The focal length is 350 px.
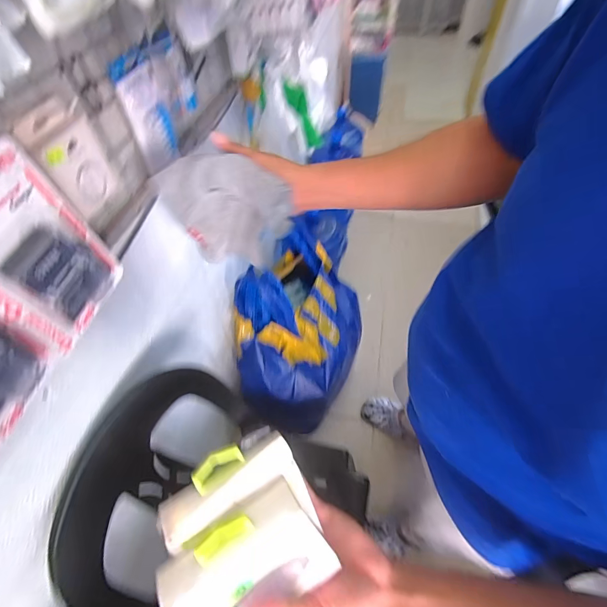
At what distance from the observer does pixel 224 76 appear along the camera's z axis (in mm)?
822

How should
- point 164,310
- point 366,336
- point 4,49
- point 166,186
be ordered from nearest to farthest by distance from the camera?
point 4,49 → point 166,186 → point 164,310 → point 366,336

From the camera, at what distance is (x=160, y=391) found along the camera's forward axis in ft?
2.07

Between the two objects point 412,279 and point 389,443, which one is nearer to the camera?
point 389,443

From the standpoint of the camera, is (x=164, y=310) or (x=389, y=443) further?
(x=389, y=443)

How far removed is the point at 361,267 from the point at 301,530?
1440 millimetres

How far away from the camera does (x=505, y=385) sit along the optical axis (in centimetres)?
23.9

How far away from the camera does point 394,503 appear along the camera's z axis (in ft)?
3.68

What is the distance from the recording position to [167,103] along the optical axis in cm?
56.7

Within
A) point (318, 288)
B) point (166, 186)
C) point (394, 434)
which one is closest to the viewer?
point (166, 186)

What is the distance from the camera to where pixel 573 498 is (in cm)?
20.7

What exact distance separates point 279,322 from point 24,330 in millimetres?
645

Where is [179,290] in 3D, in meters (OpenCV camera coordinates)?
(-0.261, -0.027, 0.738)

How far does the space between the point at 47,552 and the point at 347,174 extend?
0.65 metres

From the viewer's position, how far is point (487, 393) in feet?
0.86

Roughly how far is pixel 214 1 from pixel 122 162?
0.876ft

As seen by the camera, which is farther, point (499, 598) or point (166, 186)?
point (166, 186)

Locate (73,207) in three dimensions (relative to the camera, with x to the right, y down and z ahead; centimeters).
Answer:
(-23.5, -9.8, 35.5)

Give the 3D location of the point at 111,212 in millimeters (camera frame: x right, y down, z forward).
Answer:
(-290, -138, 524)

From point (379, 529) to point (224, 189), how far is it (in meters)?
1.08

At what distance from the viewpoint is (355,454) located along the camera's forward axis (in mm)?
1234

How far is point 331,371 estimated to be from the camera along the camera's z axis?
1.09 meters

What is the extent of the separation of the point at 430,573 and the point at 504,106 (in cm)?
44.5
